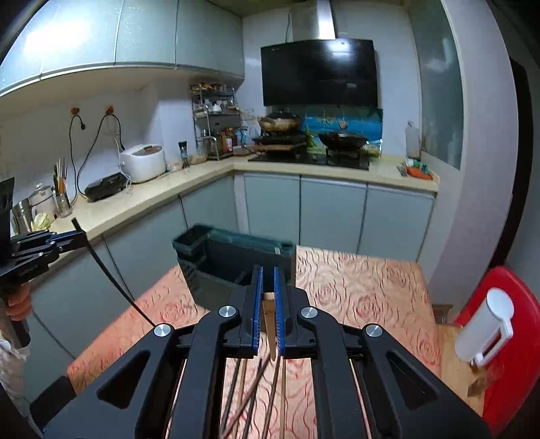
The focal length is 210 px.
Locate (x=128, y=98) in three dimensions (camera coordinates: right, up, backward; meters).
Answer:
(-0.995, 0.879, -1.036)

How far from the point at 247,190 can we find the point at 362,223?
2.374 feet

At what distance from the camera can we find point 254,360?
0.293 m

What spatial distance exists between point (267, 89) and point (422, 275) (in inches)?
60.47

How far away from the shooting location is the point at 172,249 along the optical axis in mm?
939

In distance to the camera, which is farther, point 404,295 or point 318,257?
point 318,257

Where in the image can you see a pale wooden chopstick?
(268, 321)

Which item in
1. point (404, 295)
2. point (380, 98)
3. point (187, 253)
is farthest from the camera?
point (380, 98)

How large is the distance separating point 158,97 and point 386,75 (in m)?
1.578

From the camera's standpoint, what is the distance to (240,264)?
344 mm

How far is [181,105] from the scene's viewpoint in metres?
1.210

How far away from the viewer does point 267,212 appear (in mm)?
1316

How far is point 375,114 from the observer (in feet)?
3.983

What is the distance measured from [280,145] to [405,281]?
103.5cm

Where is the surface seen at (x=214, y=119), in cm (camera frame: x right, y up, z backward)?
(-40.6, 77.5, -141.1)

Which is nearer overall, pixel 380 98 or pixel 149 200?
pixel 149 200

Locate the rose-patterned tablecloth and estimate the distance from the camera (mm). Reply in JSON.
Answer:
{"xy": [365, 287], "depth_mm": 425}

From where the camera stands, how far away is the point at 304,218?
1215mm

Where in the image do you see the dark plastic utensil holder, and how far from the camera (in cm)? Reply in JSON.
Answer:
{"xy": [236, 257], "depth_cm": 34.1}

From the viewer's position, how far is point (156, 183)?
996mm
